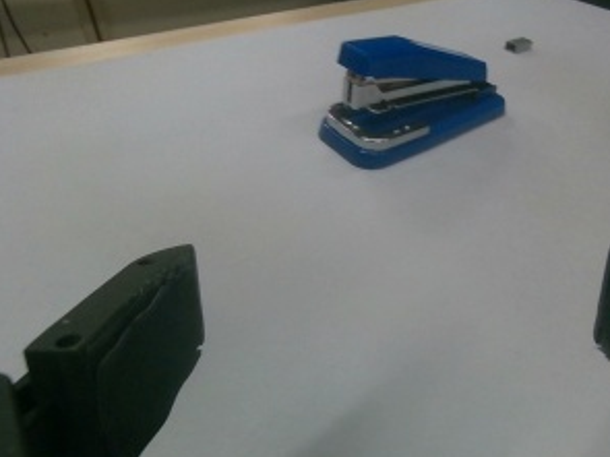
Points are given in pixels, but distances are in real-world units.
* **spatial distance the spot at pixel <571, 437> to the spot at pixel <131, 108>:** 30.9 centimetres
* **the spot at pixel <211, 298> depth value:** 19.3 centimetres
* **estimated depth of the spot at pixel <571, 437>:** 14.4 centimetres
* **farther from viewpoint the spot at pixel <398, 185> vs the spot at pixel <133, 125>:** The spot at pixel <133, 125>
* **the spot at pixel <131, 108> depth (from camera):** 31.5 centimetres
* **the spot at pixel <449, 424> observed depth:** 14.9 centimetres
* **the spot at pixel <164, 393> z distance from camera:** 7.7 centimetres
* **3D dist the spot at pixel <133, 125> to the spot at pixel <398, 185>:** 17.3 centimetres
